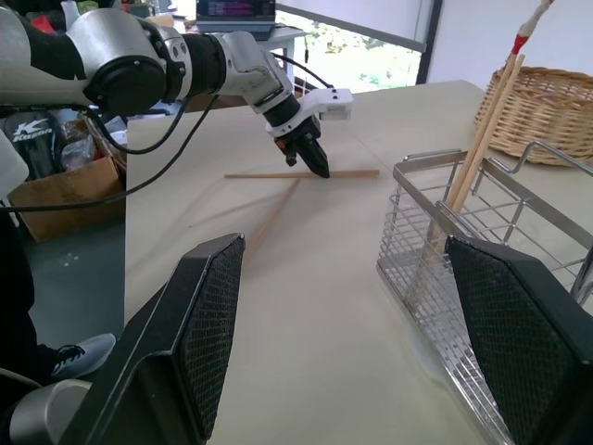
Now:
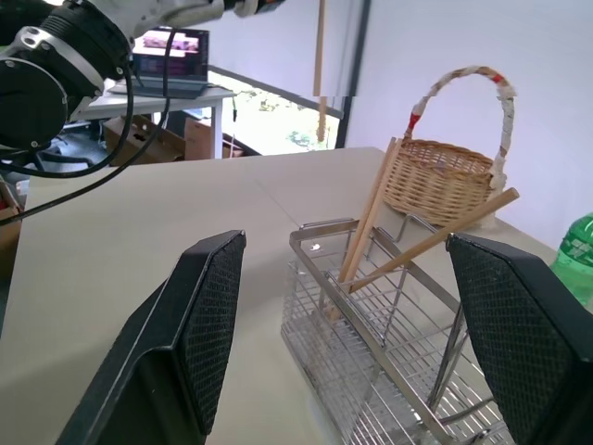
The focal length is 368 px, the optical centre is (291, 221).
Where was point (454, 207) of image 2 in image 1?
[565, 142]
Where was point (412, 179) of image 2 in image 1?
[515, 111]
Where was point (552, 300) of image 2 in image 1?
on the gripper
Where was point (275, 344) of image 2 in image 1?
[372, 279]
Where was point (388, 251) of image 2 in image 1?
[501, 183]
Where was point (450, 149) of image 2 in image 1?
[561, 76]
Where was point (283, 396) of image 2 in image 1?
[384, 327]
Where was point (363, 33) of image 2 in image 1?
out of view
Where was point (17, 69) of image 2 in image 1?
moved
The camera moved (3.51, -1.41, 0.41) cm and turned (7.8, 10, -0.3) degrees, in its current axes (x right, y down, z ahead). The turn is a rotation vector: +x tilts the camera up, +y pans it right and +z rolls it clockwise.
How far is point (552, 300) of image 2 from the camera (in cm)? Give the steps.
In image 1: it moves with the camera, so can't triangulate
Depth ≈ 6.4 cm
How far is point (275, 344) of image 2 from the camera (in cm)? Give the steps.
In image 1: (372, 279)
Lens distortion: small
Without the rotation = (372, 279) rotated by (-7.8, -10, 0.3) degrees = (307, 330)
Disparity in x = 307 − 275 = 32 px
Pixels from centre = 307 − 291 = 16 px
Depth = (focal length × move right − pixels from centre × move ahead) ÷ disparity = (368 × 3.51 − 16 × 0.41) ÷ 32 = (1291.68 − 6.56) ÷ 32 = 1285.12 ÷ 32 = 40.2 cm
